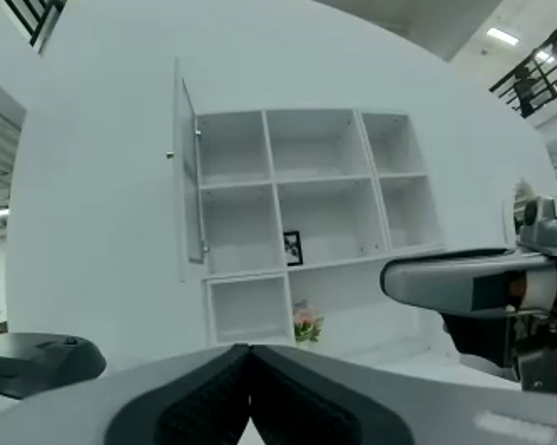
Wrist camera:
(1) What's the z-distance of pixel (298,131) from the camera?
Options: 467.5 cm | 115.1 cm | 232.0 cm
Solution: 115.1 cm
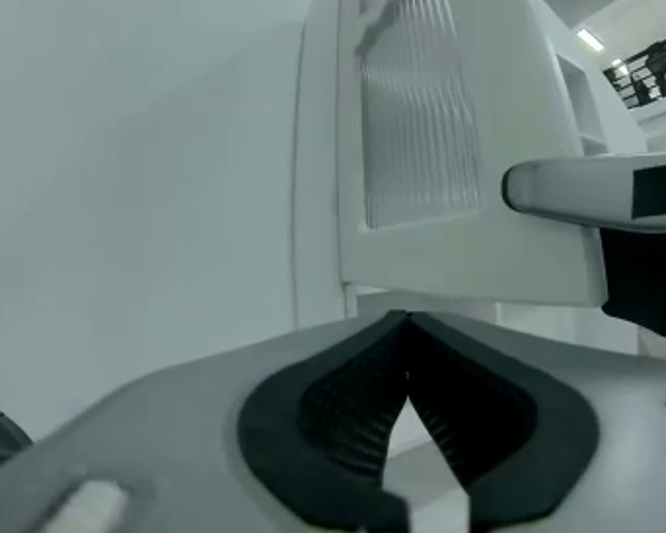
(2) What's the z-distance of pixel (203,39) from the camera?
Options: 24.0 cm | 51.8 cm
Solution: 51.8 cm
